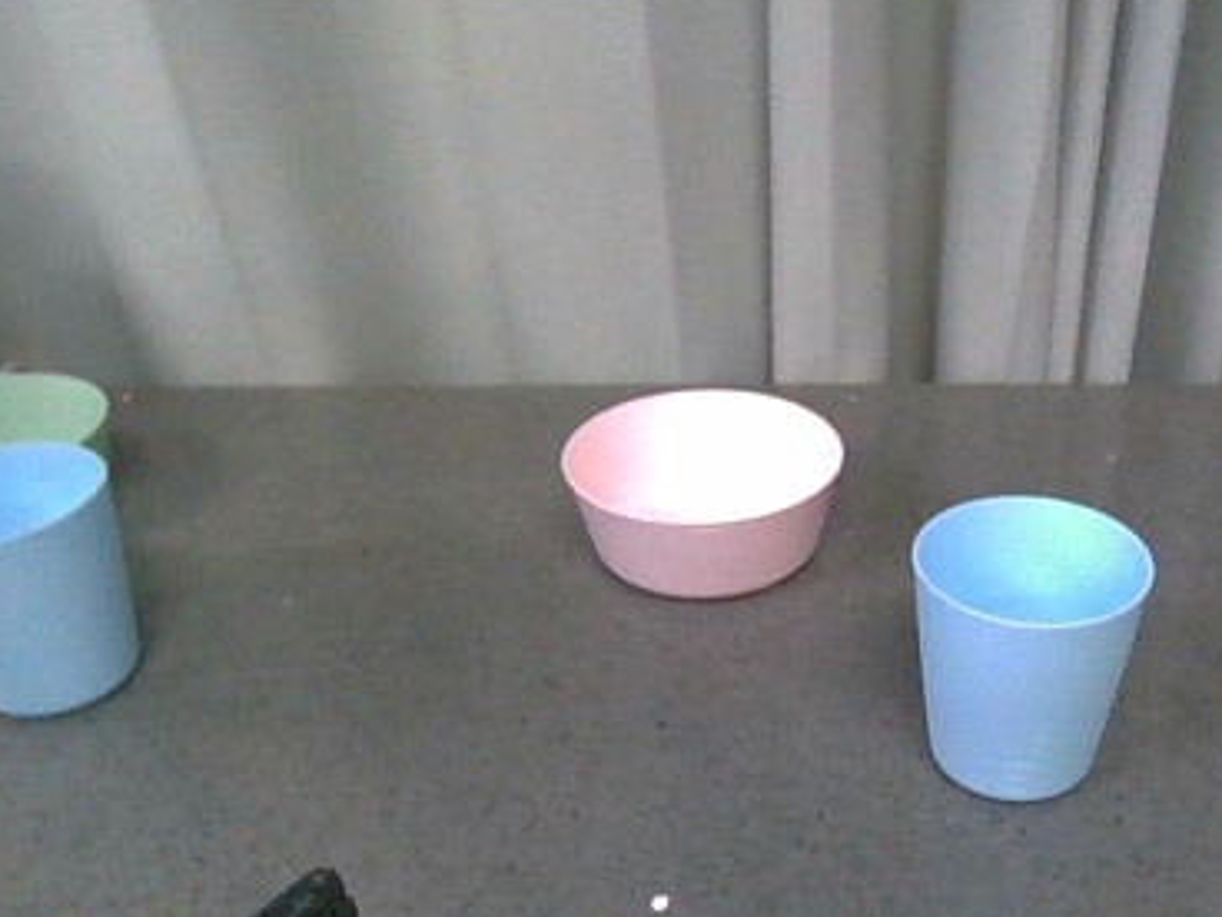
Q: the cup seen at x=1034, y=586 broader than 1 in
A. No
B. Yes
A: B
